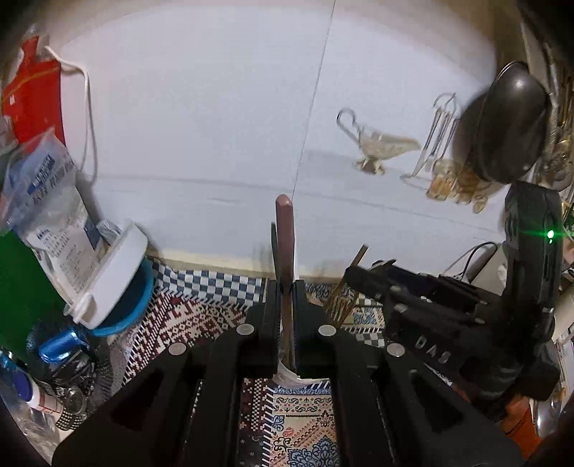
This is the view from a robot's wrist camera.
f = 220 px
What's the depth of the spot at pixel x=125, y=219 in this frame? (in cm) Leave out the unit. 32.5
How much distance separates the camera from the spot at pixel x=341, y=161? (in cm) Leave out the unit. 27.9
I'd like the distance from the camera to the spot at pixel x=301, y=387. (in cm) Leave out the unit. 26.7
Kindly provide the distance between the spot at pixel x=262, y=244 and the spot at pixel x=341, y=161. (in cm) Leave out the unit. 18.6
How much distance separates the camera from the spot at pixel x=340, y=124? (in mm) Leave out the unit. 246
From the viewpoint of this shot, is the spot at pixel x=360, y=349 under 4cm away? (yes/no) No.
